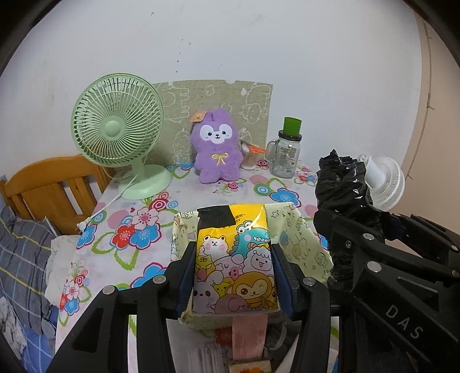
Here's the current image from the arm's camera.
(1) Is the yellow cartoon pack near 234,258 farther from the camera than the pink pack near 249,334? Answer farther if so, closer if not.
Solution: closer
(2) Getting the purple plush toy to the pale yellow box near 299,238 means moving it which way on screen, right or left?
Solution: right
(3) The purple plush toy wider than 0.1 meters?
Solution: Yes
(4) In this photo, with respect to the purple plush toy, does the green fan appear left or right?
Solution: left
(5) Would a person carrying the green fan over to the yellow cartoon pack near 234,258 have to move it toward the right or the left side of the photo?
Solution: right
(6) To bring the green fan to the pink pack near 249,334, is the motion to the right or to the left in the image?
Solution: right
